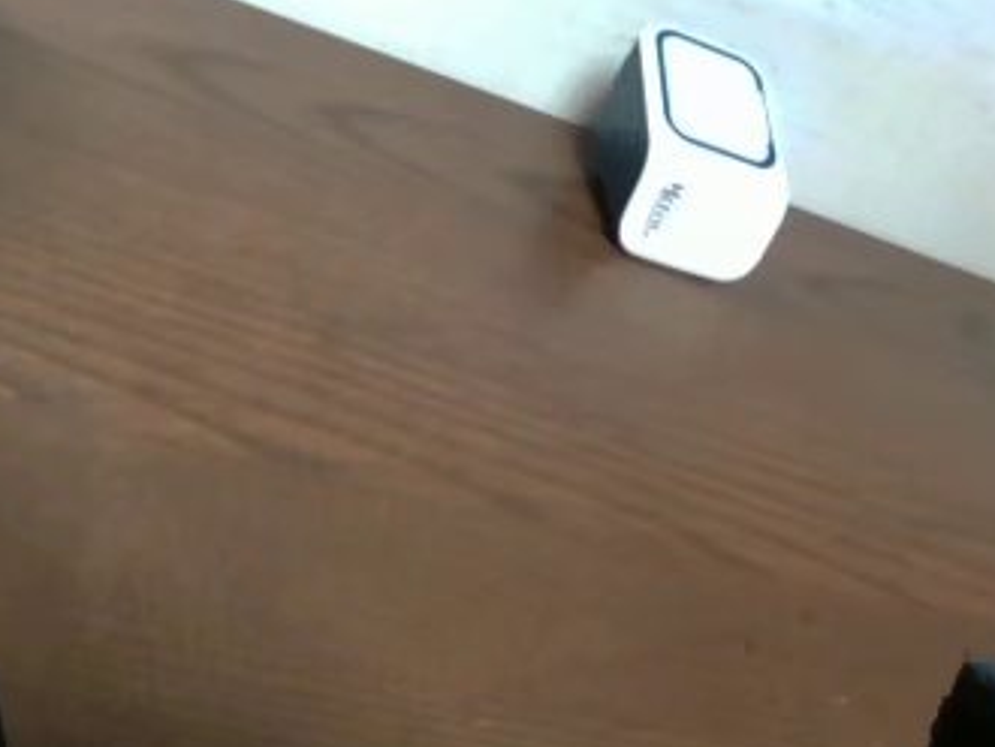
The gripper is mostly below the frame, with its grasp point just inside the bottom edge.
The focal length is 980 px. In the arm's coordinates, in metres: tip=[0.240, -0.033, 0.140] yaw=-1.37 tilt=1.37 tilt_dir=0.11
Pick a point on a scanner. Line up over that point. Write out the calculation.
Scanner: at (701, 158)
Spot straight below the gripper: below the picture
Gap right in the picture ≈ 0.167 m
Gap up in the picture ≈ 0.404 m
Picture right, in the arm's axes = (cos(yaw), sin(yaw)) = (cos(-1.37), sin(-1.37)) = (0.199, -0.980)
Picture up, in the arm's axes = (-sin(yaw), cos(yaw)) = (0.980, 0.199)
Move = gap right × picture right + gap up × picture up = 0.167 × (0.199, -0.980) + 0.404 × (0.980, 0.199) = (0.429, -0.083) m
New position = tip + move = (0.240, -0.033) + (0.429, -0.083) = (0.669, -0.116) m
Distance to move = √(0.429² + (-0.083)²) = 0.437 m
Lined up to begin with (within 0.02 m)? 0.437 ≥ 0.02, so no
